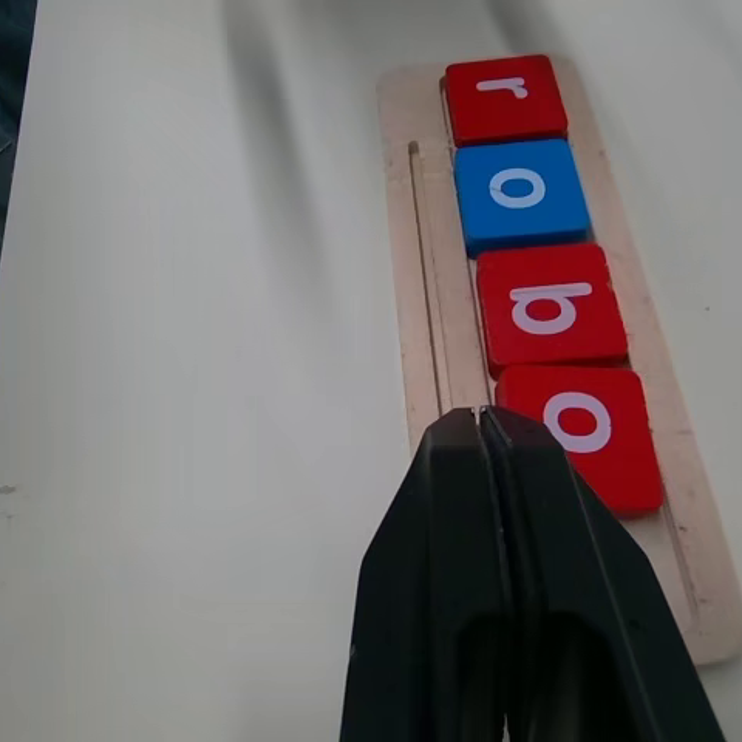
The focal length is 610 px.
A grasp on the small blue block requires a jaw opening of about 32 millimeters.
A string stretched from the small blue block at x=520, y=192 to the wooden tray at x=444, y=367 would measure 51 millimeters.
